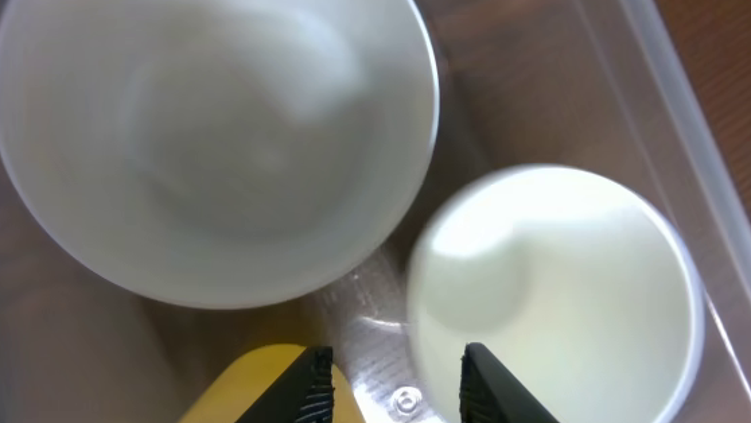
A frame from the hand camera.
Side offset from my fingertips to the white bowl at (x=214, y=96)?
left 0.07 m
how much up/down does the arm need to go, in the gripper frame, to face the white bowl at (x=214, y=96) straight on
up 0.04 m
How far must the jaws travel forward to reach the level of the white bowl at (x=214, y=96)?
0.10 m
